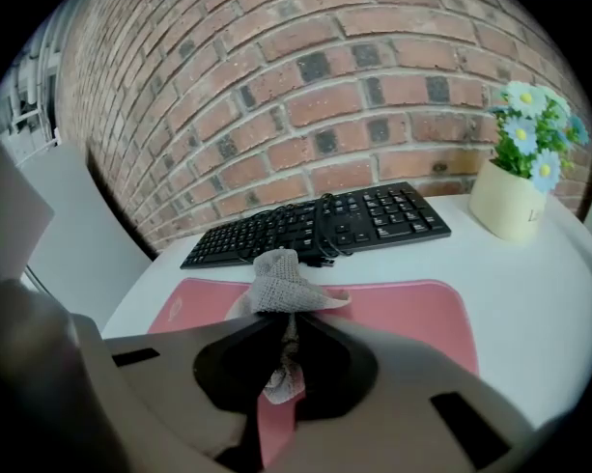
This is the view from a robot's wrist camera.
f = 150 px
Operator: Give me the direct distance from the spot at x=244, y=161 to the spot at x=225, y=250. Report lengths in mm. No need to be exact. Answer in JSON.
Robot: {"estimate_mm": 170}
Operator: Quick sanity check: the spot at x=225, y=250 more than 100 millimetres out from the camera? Answer in JSON.
Robot: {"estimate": true}
Operator: Camera-to-spot at x=408, y=126 range? Report lengths in mm. No need to be exact. Answer in JSON.
Robot: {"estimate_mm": 157}
Operator: Work out how far the spot at x=412, y=298 is from the spot at x=166, y=186. Report lengths in mm. No need to be exact. Answer in JSON.
Robot: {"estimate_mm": 567}
Operator: Compute the depth of the spot at x=244, y=161 in camera coordinates. Report lengths in mm. No need to be exact. Answer in JSON.
Robot: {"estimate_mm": 252}
Operator: What's the z-distance of the spot at x=166, y=186 from the camera? Report lengths in mm. No need to be exact. Answer in JSON.
Robot: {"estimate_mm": 328}
Operator: Estimate the camera's range to the spot at x=320, y=126. Report lengths in mm. No need to be exact. Answer in JSON.
Robot: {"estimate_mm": 192}
Operator: Order the spot at x=335, y=180 and the spot at x=412, y=298 by distance to the camera: which is closest? Answer in JSON.
Robot: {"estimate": "spot at x=412, y=298"}
